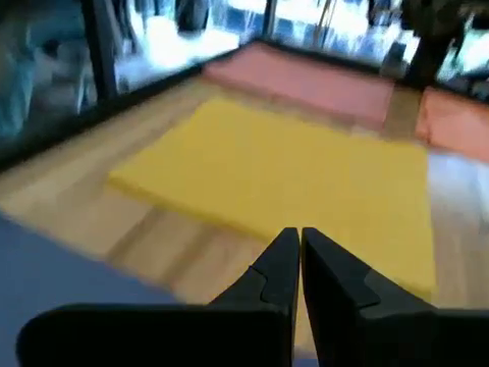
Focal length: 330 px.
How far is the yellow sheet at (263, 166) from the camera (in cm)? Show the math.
Physical span: about 32.2 cm
Opposite edges: (167, 133), (430, 225)
Span in the image = sqrt((430 - 167)^2 + (225 - 133)^2) = 279 px
Depth = focal length * physical span / span in the image = 330 * 32.2 / 279 = 38.1 cm
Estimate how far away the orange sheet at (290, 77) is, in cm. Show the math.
Physical span: about 31.9 cm
Opposite edges: (228, 58), (387, 107)
Span in the image = sqrt((387 - 228)^2 + (107 - 58)^2) = 166 px
Depth = focal length * physical span / span in the image = 330 * 31.9 / 166 = 63.4 cm
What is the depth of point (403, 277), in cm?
28.2
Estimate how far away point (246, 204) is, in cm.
32.7
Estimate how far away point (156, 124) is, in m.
0.430
